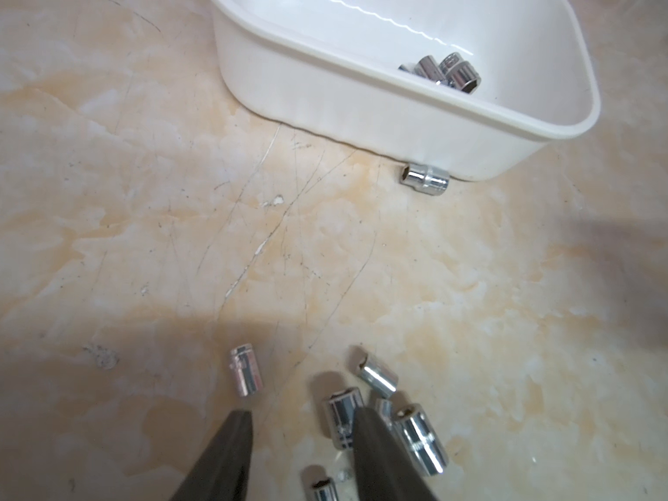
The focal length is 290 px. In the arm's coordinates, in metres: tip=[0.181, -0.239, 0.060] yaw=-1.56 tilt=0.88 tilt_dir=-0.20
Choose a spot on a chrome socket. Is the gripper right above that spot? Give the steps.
Chrome socket: at (425, 178)
Spot straight below the gripper: (274, 410)
Error right in the image ≈ 0.097 m
Error up in the image ≈ 0.132 m
Image right, in the arm's axes = (cos(yaw), sin(yaw)) = (cos(-1.56), sin(-1.56)) = (0.011, -1.000)
Image up, in the arm's axes = (-sin(yaw), cos(yaw)) = (1.000, 0.011)
Move = error right × image right + error up × image up = 0.097 × (0.011, -1.000) + 0.132 × (1.000, 0.011) = (0.133, -0.096) m
New position = tip + move = (0.181, -0.239) + (0.133, -0.096) = (0.314, -0.335) m
Length of the move = √(0.133² + (-0.096)²) = 0.164 m
Lined up (within 0.02 m)? 0.164 ≥ 0.02, so no
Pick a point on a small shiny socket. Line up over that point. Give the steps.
Small shiny socket: at (242, 355)
Spot straight below the gripper: (274, 410)
Error right in the image ≈ -0.018 m
Error up in the image ≈ 0.023 m
Image right, in the arm's axes = (cos(yaw), sin(yaw)) = (cos(-1.56), sin(-1.56)) = (0.011, -1.000)
Image up, in the arm's axes = (-sin(yaw), cos(yaw)) = (1.000, 0.011)
Move = error right × image right + error up × image up = -0.018 × (0.011, -1.000) + 0.023 × (1.000, 0.011) = (0.023, 0.018) m
New position = tip + move = (0.181, -0.239) + (0.023, 0.018) = (0.204, -0.221) m
Length of the move = √(0.023² + 0.018²) = 0.029 m
Lined up before the move (within 0.02 m)? 0.029 ≥ 0.02, so no
